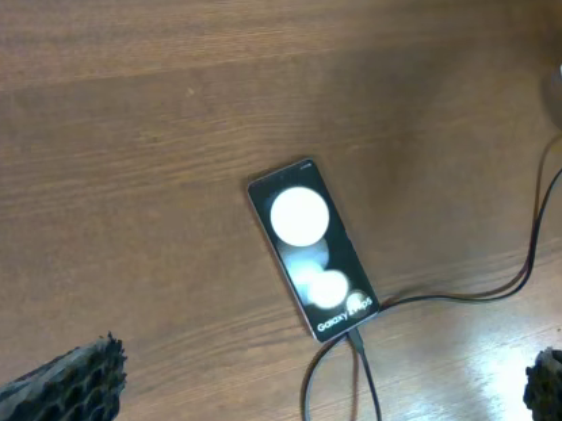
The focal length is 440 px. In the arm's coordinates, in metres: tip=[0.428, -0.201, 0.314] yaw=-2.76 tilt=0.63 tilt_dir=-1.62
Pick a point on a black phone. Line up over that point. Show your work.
Black phone: at (290, 199)
Spot straight below the gripper: (229, 286)
Offset right in the image ~ 0.052 m
Offset up in the image ~ 0.081 m
Image right, in the arm's axes = (cos(yaw), sin(yaw)) = (cos(-2.76), sin(-2.76)) = (-0.928, -0.372)
Image up, in the arm's axes = (-sin(yaw), cos(yaw)) = (0.372, -0.928)
Move = offset right * image right + offset up * image up = 0.052 * (-0.928, -0.372) + 0.081 * (0.372, -0.928) = (-0.018, -0.095) m
Target = tip + move = (0.428, -0.201) + (-0.018, -0.095) = (0.410, -0.296) m
Distance to move = sqrt((-0.018)**2 + (-0.095)**2) = 0.097 m
Lined up before moving (within 0.02 m)? 0.097 >= 0.02, so no
